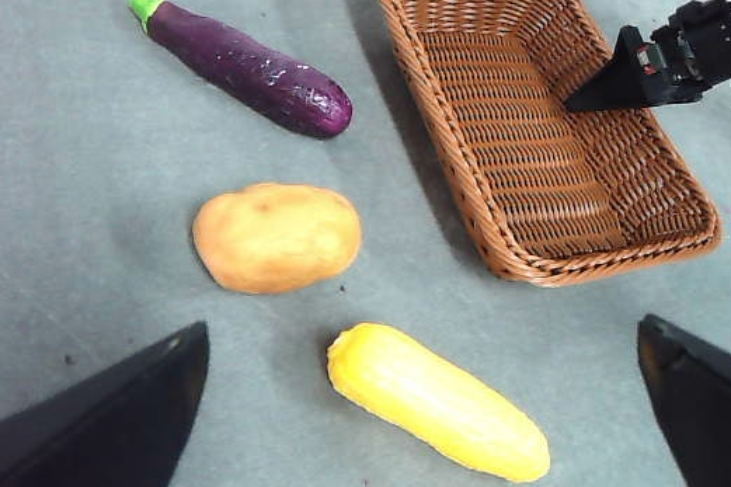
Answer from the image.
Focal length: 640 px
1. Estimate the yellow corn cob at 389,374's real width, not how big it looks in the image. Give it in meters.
0.041 meters.
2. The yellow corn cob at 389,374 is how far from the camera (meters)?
0.322 meters.
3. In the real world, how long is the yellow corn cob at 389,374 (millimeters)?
133 millimeters.
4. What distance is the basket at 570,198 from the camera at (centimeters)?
50.4 centimeters.
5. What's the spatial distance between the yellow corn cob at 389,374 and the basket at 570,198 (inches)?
9.6 inches.
